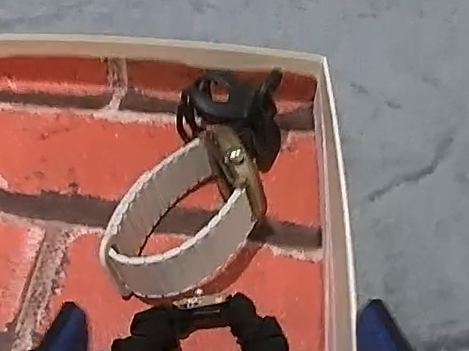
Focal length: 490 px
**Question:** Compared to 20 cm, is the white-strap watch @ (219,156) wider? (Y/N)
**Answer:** N

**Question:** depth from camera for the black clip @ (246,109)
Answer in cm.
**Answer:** 23.0 cm

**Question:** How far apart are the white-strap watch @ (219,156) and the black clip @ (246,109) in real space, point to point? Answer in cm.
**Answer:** 3.8 cm

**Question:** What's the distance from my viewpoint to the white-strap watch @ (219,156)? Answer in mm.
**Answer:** 204 mm

